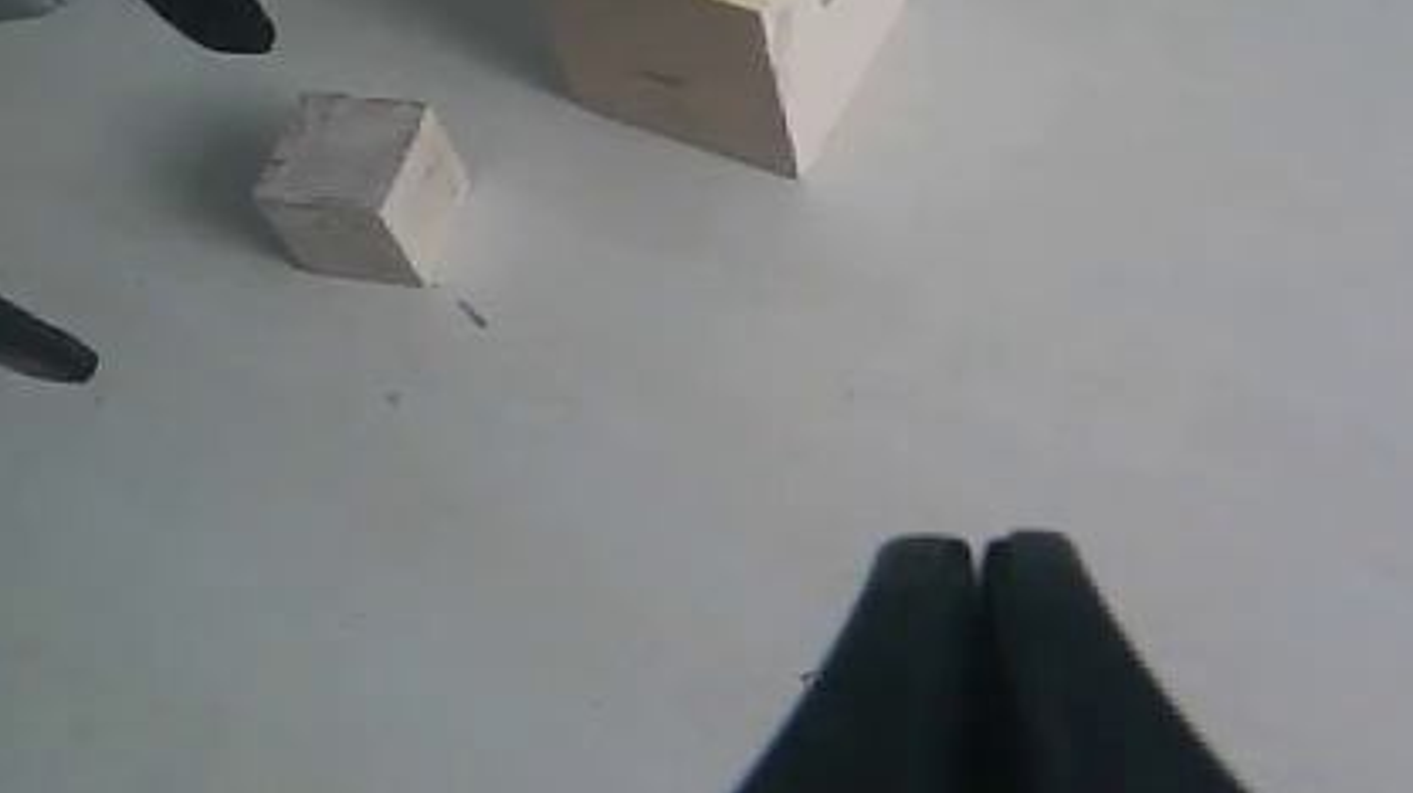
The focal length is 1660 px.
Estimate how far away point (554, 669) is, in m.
0.432
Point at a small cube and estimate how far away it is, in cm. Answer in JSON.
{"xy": [364, 184], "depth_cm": 47.3}
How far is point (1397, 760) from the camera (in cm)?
40.4
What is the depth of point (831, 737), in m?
0.088
